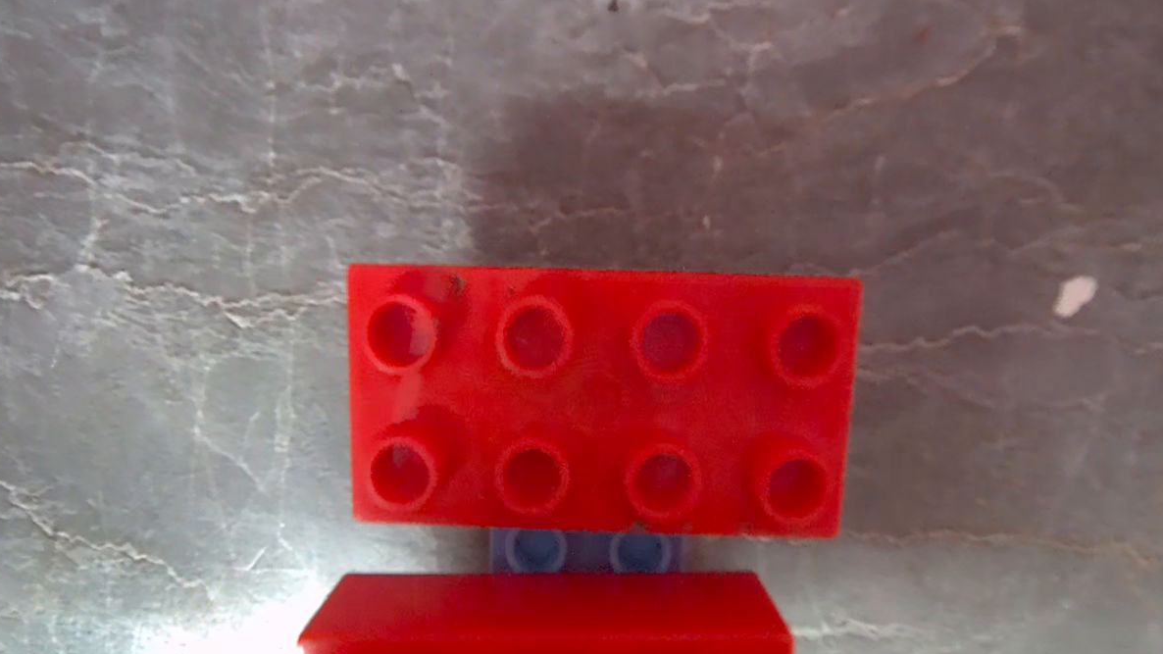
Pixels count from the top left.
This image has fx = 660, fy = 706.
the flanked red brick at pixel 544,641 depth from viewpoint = 8.7 centimetres
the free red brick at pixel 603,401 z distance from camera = 8.1 centimetres
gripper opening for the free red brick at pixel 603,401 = 3.0 centimetres
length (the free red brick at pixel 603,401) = 6.2 centimetres
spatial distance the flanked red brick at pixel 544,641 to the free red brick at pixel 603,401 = 3.1 centimetres
